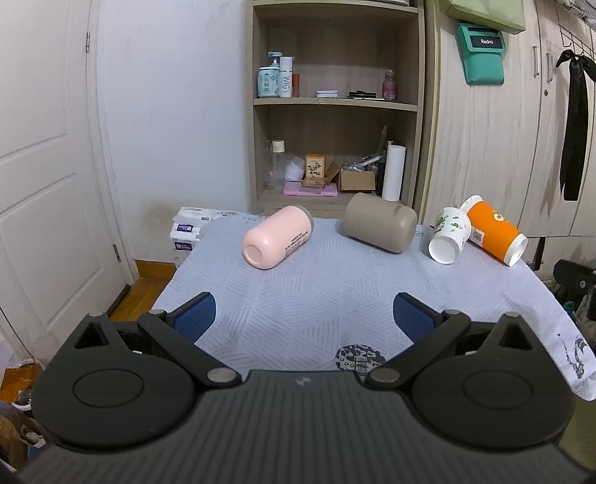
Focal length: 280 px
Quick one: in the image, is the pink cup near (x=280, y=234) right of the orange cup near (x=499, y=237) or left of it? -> left
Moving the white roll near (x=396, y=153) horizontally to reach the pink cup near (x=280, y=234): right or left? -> left
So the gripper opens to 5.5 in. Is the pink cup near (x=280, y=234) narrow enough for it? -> yes
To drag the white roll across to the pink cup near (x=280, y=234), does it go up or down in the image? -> down
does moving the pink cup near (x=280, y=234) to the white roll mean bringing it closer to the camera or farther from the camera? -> farther
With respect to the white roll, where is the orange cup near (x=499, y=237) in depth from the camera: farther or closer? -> closer
